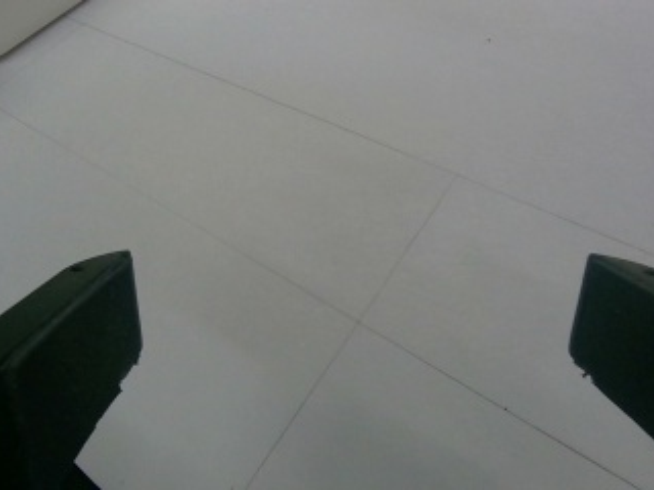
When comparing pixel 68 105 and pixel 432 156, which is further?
pixel 68 105

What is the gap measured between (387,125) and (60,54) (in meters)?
0.248

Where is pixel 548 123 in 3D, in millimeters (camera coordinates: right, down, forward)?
(117, -64, 237)

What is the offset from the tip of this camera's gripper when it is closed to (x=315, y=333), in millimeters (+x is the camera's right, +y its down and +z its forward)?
(-10, 32, 78)

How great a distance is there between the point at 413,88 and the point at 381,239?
0.105 metres

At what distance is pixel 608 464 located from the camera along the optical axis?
156 millimetres

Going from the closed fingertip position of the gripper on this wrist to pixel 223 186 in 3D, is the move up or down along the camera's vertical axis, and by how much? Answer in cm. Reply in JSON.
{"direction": "up", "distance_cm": 3.8}

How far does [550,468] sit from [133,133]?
0.266 metres

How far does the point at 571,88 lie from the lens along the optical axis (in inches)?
9.75

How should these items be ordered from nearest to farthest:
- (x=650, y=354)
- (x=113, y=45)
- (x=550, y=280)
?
(x=650, y=354) → (x=550, y=280) → (x=113, y=45)

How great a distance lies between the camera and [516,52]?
0.268 metres

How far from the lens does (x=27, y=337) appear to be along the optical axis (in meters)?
0.060

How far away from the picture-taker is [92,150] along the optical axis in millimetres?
261

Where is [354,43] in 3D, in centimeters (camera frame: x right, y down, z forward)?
(1.8, -13.0, 28.7)

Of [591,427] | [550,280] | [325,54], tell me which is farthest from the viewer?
[325,54]

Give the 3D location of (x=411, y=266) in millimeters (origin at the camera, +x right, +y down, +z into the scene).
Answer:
(38, 10, 202)

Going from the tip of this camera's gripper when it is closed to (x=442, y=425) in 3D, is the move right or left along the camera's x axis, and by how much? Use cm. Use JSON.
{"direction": "right", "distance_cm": 3.8}

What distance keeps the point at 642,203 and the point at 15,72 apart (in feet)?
1.297

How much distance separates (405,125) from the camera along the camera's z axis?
0.807 ft

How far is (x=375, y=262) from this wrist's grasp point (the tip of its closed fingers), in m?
0.094

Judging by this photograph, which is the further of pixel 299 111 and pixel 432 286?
pixel 299 111

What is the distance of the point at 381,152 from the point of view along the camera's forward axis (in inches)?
9.38

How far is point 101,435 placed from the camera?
17.6cm

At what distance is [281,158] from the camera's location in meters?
0.243

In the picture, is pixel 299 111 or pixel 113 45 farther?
pixel 113 45

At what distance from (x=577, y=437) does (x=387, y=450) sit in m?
0.068

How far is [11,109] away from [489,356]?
326 millimetres
